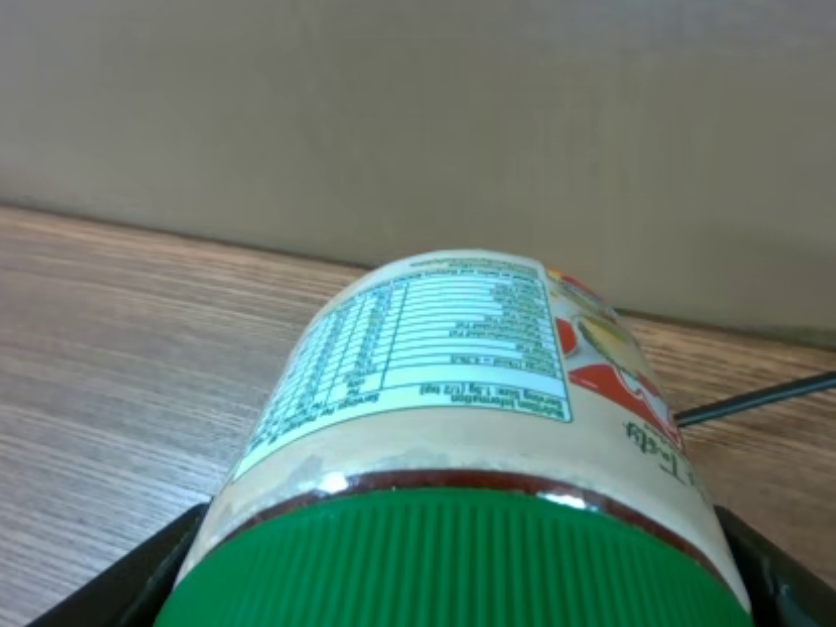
Q: Determine whether the green ribbed lid is within 0.75 inches of the end-effector fingertips.
A: No
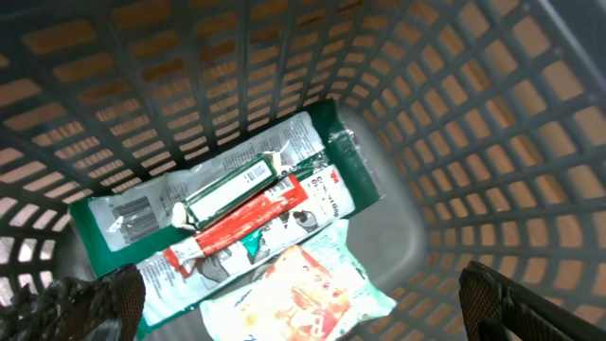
Q: Determine whether the white label @ 222,197 is within 6 inches of the end-effector fingertips.
A: No
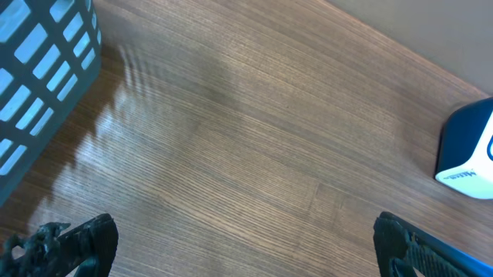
Q: Determine whether the white barcode scanner is within 30 inches of the end-effector fingertips.
A: Yes
